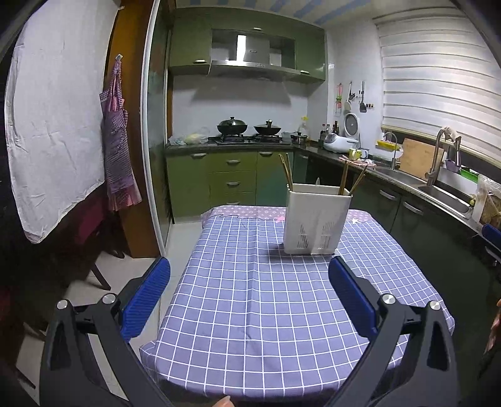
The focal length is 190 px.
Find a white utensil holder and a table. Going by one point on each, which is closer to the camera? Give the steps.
White utensil holder: at (316, 219), depth ≈ 40.6 cm
Table: at (238, 313), depth ≈ 29.6 cm
Depths: 29.6 < 40.6
Closer: table
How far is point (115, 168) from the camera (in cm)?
100.5
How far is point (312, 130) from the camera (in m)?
2.267
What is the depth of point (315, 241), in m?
0.432
